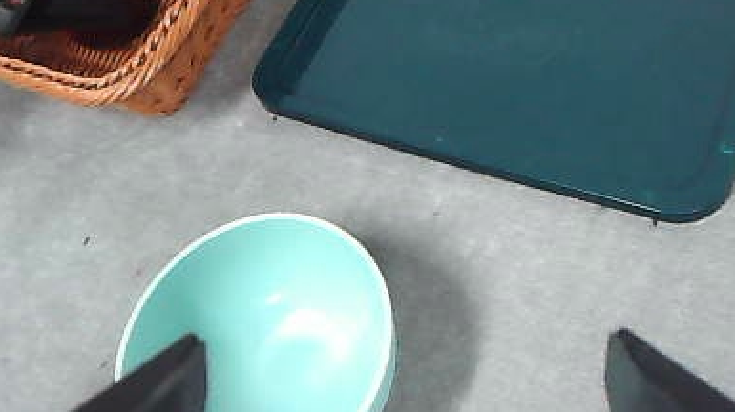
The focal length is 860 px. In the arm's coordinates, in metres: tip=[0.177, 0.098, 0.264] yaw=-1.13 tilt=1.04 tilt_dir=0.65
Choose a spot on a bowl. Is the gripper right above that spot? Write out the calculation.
Bowl: at (264, 350)
Where the gripper would land: below the picture
Offset right in the picture ~ -0.147 m
Offset up in the picture ~ 0.118 m
Picture right, in the arm's axes = (cos(yaw), sin(yaw)) = (cos(-1.13), sin(-1.13)) = (0.427, -0.904)
Picture up, in the arm's axes = (-sin(yaw), cos(yaw)) = (0.904, 0.427)
Move = offset right * picture right + offset up * picture up = -0.147 * (0.427, -0.904) + 0.118 * (0.904, 0.427) = (0.044, 0.183) m
Target = tip + move = (0.177, 0.098) + (0.044, 0.183) = (0.221, 0.281) m
Distance to move = sqrt(0.044**2 + 0.183**2) = 0.188 m
Lined up (within 0.02 m)? 0.188 >= 0.02, so no
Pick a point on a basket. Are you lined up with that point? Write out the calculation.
Basket: at (170, 25)
Where the gripper would land: below the picture
Offset right in the picture ~ -0.183 m
Offset up in the picture ~ 0.274 m
Picture right, in the arm's axes = (cos(yaw), sin(yaw)) = (cos(-1.13), sin(-1.13)) = (0.427, -0.904)
Picture up, in the arm's axes = (-sin(yaw), cos(yaw)) = (0.904, 0.427)
Move = offset right * picture right + offset up * picture up = -0.183 * (0.427, -0.904) + 0.274 * (0.904, 0.427) = (0.170, 0.282) m
Target = tip + move = (0.177, 0.098) + (0.170, 0.282) = (0.347, 0.380) m
Distance to move = sqrt(0.170**2 + 0.282**2) = 0.329 m
Lined up (within 0.02 m)? 0.329 >= 0.02, so no
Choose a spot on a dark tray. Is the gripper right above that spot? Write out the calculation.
Dark tray: at (543, 48)
Where the gripper would land: below the picture
Offset right in the picture ~ 0.001 m
Offset up in the picture ~ 0.265 m
Picture right, in the arm's axes = (cos(yaw), sin(yaw)) = (cos(-1.13), sin(-1.13)) = (0.427, -0.904)
Picture up, in the arm's axes = (-sin(yaw), cos(yaw)) = (0.904, 0.427)
Move = offset right * picture right + offset up * picture up = 0.001 * (0.427, -0.904) + 0.265 * (0.904, 0.427) = (0.240, 0.112) m
Target = tip + move = (0.177, 0.098) + (0.240, 0.112) = (0.417, 0.210) m
Distance to move = sqrt(0.240**2 + 0.112**2) = 0.265 m
Lined up (within 0.02 m)? 0.265 >= 0.02, so no
